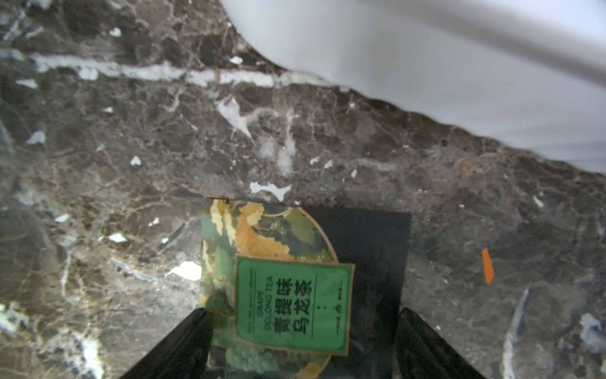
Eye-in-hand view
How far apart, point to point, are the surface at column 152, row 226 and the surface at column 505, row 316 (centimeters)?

16.5cm

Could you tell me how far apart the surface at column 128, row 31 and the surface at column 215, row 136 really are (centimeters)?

5.7cm

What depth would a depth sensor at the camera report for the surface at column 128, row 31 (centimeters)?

9.3cm

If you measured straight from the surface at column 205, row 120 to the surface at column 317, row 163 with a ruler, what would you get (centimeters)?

5.2cm

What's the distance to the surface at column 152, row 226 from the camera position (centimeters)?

9.5cm

